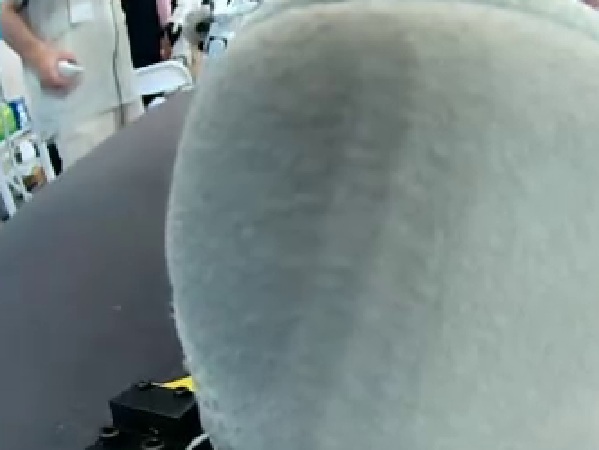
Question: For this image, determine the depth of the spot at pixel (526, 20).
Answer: 3.5 cm

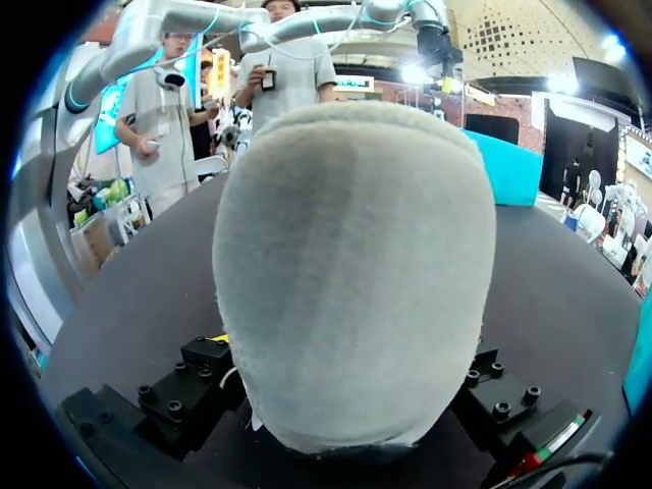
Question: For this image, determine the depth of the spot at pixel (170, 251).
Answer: 23.3 cm

